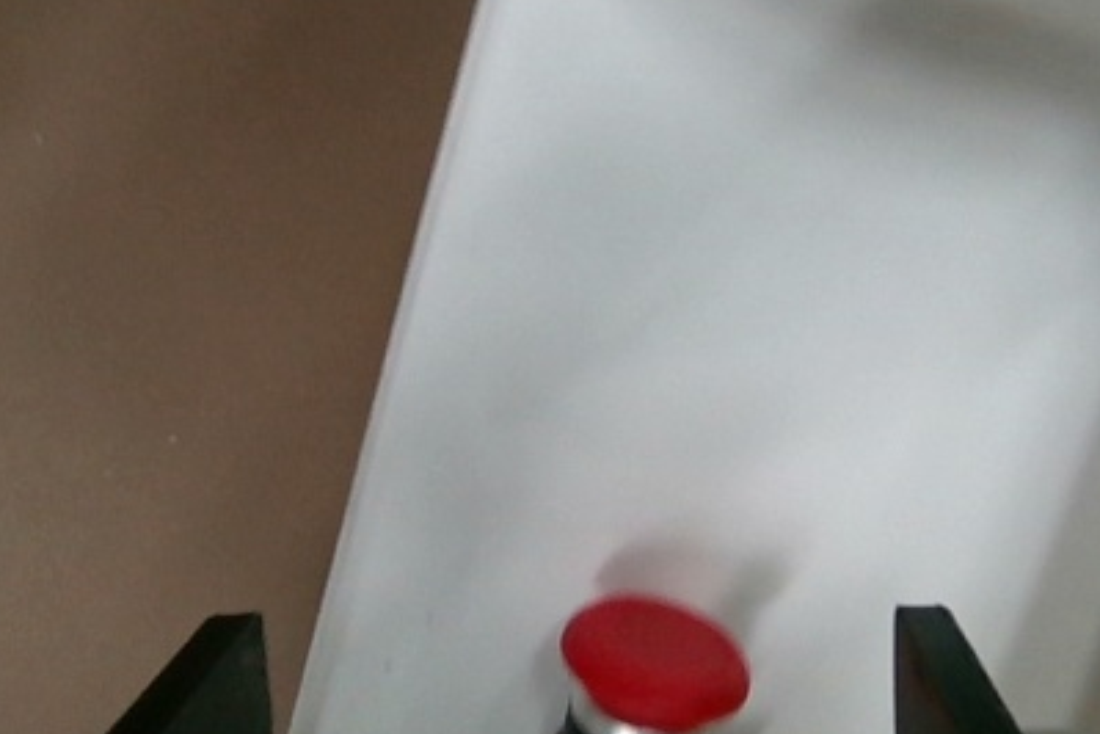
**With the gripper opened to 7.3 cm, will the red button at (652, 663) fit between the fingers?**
yes

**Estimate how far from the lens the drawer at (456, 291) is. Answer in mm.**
roughly 217 mm

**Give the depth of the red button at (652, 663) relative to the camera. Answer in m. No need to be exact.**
roughly 0.22 m

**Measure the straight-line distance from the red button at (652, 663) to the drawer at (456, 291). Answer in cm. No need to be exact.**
roughly 9 cm

